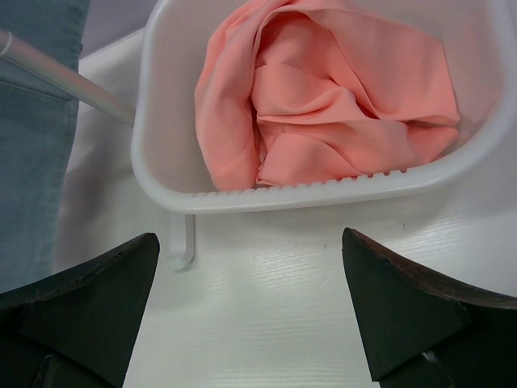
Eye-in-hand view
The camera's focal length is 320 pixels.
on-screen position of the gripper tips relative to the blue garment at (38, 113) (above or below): below
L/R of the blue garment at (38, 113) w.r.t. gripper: left
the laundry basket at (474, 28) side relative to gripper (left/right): right
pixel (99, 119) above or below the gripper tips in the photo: above
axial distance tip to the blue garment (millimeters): 241
